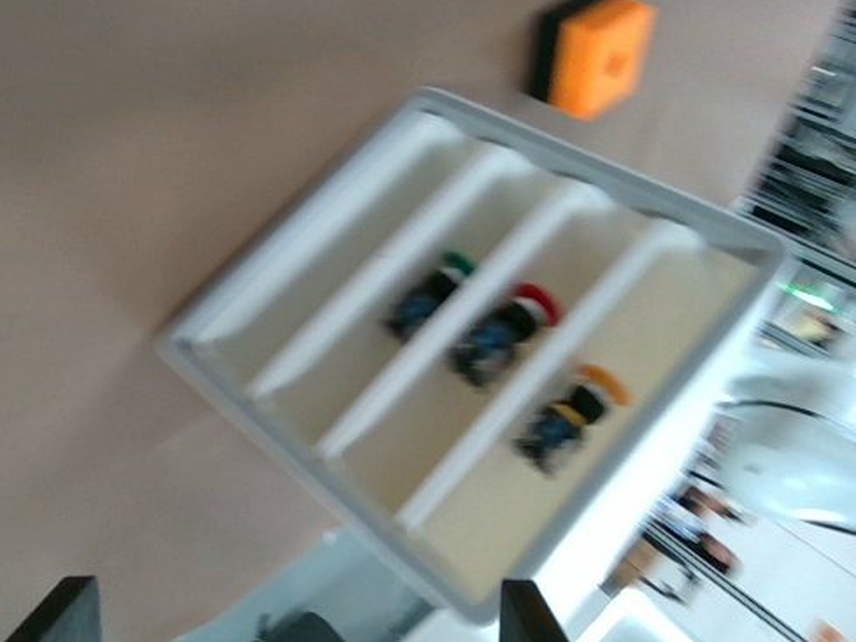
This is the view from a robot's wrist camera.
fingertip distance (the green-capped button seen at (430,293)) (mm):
376
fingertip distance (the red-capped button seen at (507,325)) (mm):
348
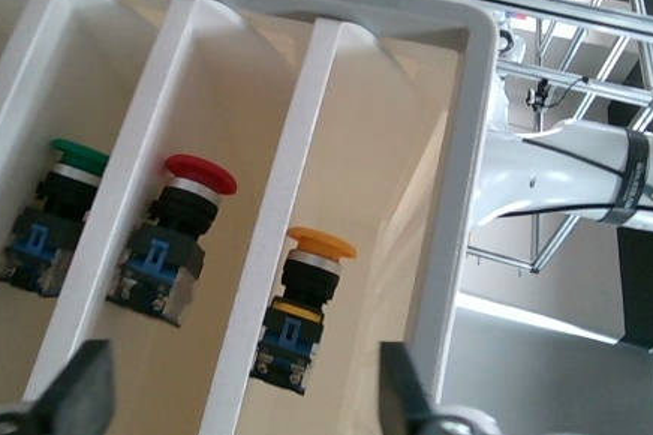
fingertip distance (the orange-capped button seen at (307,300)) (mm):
126
